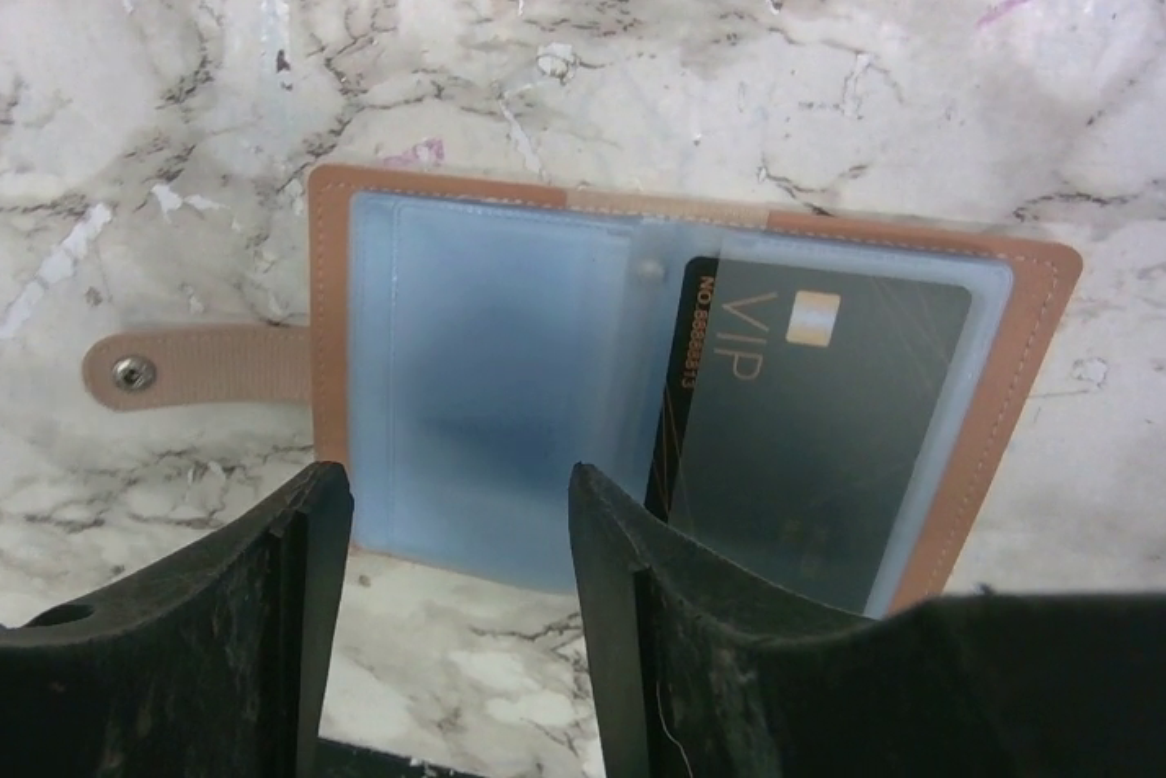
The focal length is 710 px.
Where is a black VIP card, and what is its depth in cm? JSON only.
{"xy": [810, 357], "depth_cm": 15.7}
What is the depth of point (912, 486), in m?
0.164
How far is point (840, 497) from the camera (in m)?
0.167
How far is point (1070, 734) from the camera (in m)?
0.029
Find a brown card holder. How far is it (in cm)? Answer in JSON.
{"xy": [224, 362], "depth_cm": 19.1}
